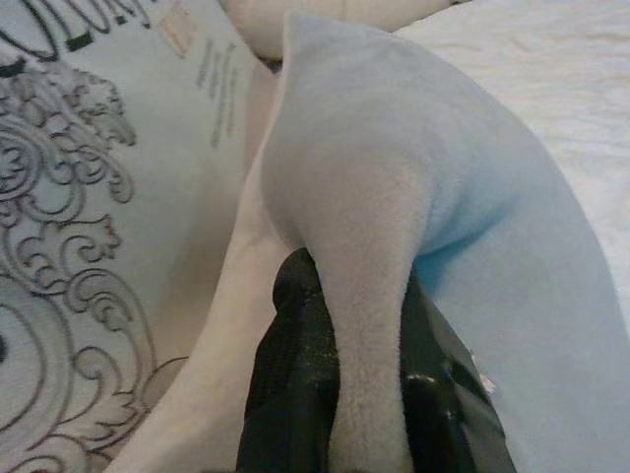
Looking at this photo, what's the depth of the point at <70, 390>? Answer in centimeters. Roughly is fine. 16cm.
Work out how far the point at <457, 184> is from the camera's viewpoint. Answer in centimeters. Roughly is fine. 10cm.
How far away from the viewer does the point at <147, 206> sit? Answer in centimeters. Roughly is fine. 26cm.
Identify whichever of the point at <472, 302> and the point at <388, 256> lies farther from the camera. The point at <472, 302>.
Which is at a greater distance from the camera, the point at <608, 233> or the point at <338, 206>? The point at <608, 233>.
